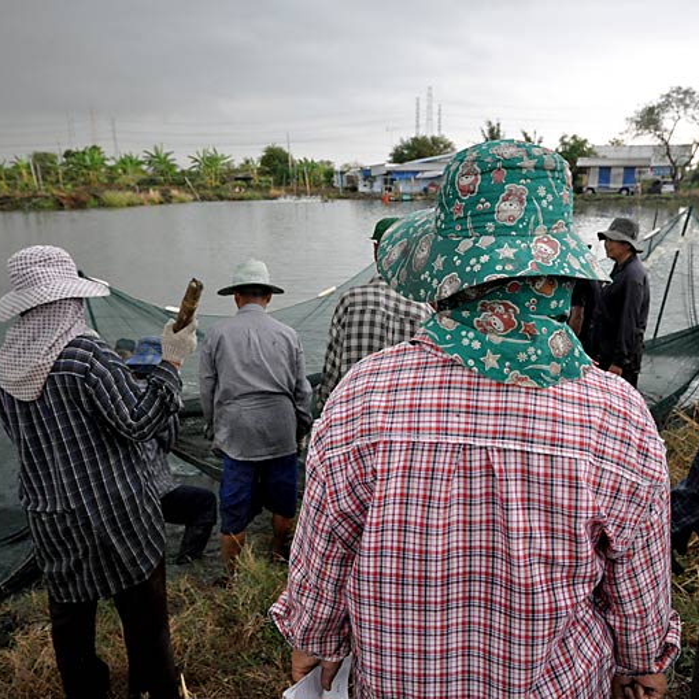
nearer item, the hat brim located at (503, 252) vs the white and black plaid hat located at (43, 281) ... the hat brim
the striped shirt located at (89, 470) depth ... 1.96 metres
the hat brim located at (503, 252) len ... 0.37 metres
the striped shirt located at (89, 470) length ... 0.72 metres
